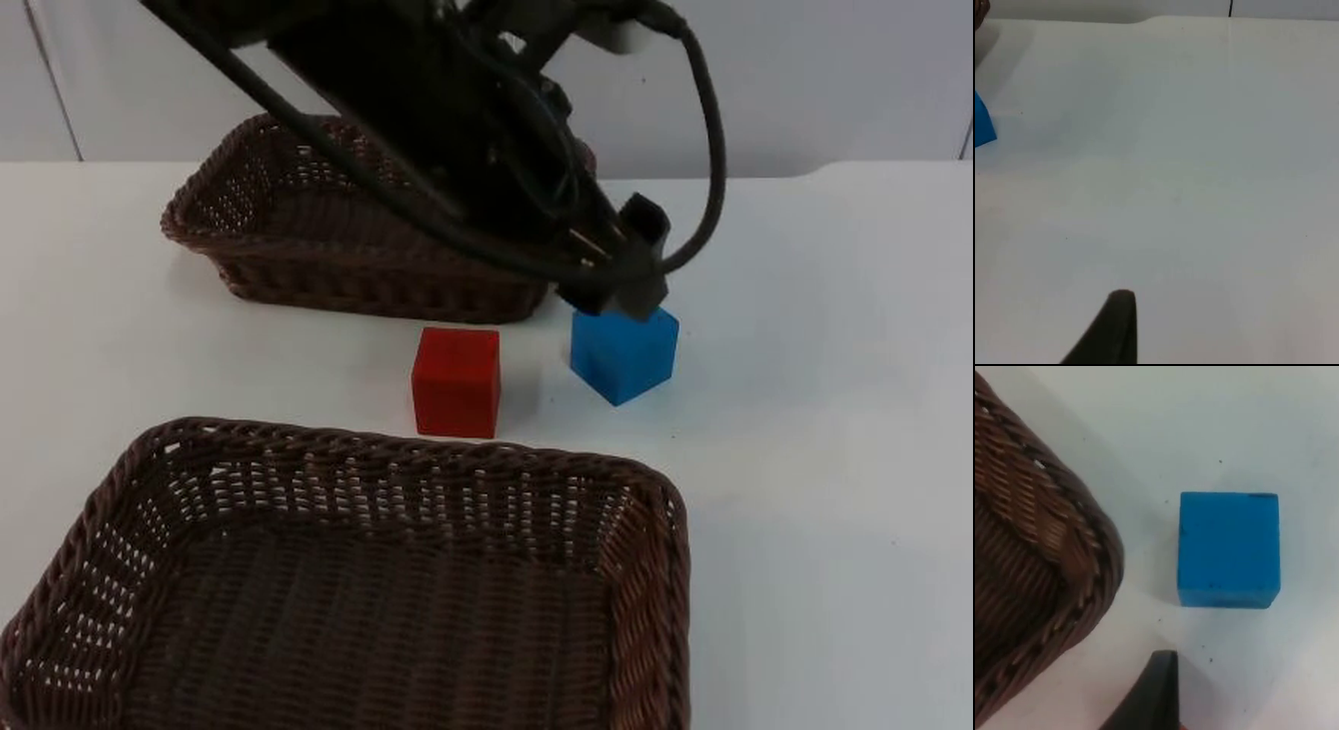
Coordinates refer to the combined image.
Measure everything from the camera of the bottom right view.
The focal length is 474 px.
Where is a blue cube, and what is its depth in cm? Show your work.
Pixel: (1228, 550)
Edge pixels: (1178, 549), (1279, 551)
Size in pixels = sqrt((1279 - 1178)^2 + (551 - 549)^2) = 101 px
Real size: about 4.8 cm
Depth = focal length * real size / size in pixels = 474 * 4.8 / 101 = 22.5 cm
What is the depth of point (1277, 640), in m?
0.258
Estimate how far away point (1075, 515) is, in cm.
21.1
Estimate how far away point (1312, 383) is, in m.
0.305
